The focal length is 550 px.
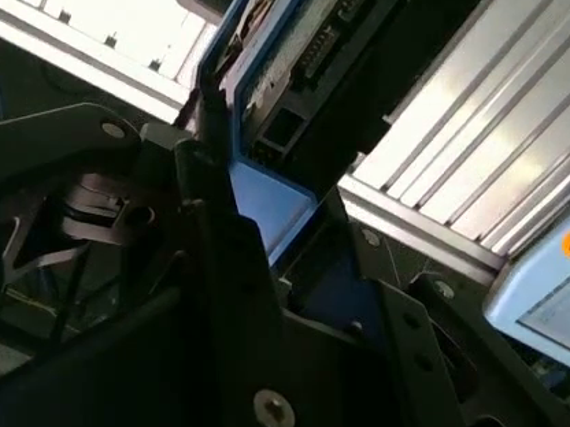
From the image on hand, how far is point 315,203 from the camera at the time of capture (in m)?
0.120

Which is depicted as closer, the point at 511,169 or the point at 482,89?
the point at 482,89

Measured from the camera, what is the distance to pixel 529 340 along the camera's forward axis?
609mm

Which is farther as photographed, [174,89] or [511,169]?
[511,169]

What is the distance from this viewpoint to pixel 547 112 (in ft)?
1.612

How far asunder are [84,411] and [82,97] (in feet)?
4.452

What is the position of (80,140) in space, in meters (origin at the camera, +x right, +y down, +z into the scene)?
(-0.037, -0.013, 0.095)

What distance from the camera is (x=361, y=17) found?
10.2 centimetres

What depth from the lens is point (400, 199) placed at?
531mm

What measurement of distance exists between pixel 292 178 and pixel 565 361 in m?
0.622

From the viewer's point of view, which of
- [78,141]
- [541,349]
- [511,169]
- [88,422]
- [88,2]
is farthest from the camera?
[541,349]

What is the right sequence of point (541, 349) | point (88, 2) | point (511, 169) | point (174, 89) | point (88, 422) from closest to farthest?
point (88, 422)
point (88, 2)
point (174, 89)
point (511, 169)
point (541, 349)

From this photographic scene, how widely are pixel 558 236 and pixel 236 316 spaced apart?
52.2 cm

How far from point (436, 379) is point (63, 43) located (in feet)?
1.376

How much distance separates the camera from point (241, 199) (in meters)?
0.118

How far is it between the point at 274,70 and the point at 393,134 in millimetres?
386

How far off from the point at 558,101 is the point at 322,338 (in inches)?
18.50

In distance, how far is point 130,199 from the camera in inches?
4.08

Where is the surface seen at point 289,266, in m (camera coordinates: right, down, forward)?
(0.001, 0.013, 0.140)

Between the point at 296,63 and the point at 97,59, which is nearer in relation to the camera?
the point at 296,63

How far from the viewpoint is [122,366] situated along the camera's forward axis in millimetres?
68

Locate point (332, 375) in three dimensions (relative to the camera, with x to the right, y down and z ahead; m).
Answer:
(0.007, 0.025, 0.085)

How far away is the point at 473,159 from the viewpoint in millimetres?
513
